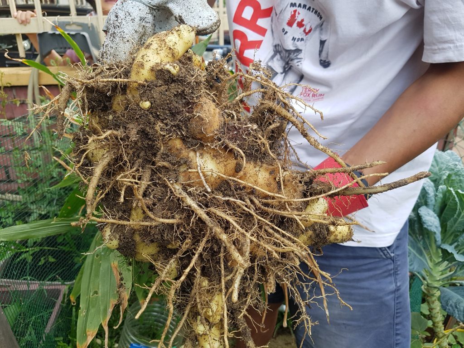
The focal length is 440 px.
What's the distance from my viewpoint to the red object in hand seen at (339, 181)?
697mm
